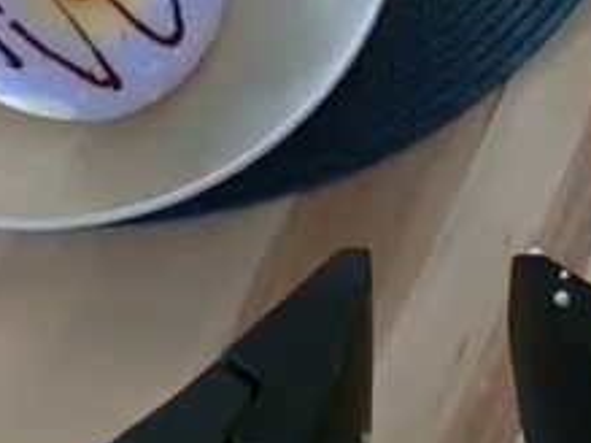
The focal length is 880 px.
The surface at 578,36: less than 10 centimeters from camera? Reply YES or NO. NO
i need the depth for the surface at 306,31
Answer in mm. 267 millimeters
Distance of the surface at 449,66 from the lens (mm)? 272 millimeters
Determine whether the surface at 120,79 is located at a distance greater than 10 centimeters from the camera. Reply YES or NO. YES
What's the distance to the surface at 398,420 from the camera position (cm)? 25.2 centimeters
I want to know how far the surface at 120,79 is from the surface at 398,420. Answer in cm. 12.3 centimeters
